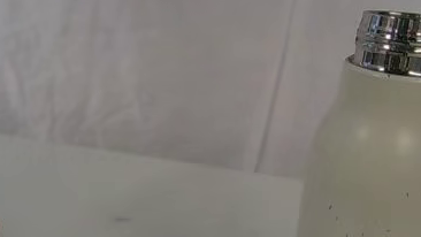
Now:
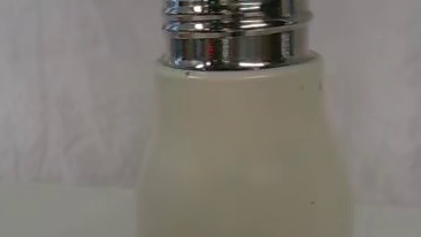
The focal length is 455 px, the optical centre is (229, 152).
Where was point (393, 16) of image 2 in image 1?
hidden
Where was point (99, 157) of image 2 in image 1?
[134, 128]
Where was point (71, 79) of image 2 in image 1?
[119, 56]
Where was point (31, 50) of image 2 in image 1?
[84, 24]
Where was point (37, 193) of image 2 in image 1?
[80, 156]
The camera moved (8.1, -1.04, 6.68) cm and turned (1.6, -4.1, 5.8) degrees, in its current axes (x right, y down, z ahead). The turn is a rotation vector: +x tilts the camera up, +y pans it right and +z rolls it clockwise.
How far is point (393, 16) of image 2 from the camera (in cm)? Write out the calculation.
Same point in image 1: hidden, so can't triangulate
Depth by eye ~ 45.9 cm
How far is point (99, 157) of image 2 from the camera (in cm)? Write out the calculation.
Same point in image 1: (134, 128)
Lens distortion: small
With the camera's turn undone = (134, 128) rotated by (-1.6, 4.1, -5.8) degrees = (166, 149)
Disparity in x = 166 - 99 = 67 px
Pixels from centre = 166 - 229 = -63 px
Depth = (focal length * move right - pixels from centre * move ahead) / disparity = (455 * 8.1 - (-63) * 6.68) / 67 = (3685.5 - (-420.84)) / 67 = 4106.34 / 67 = 61.3 cm
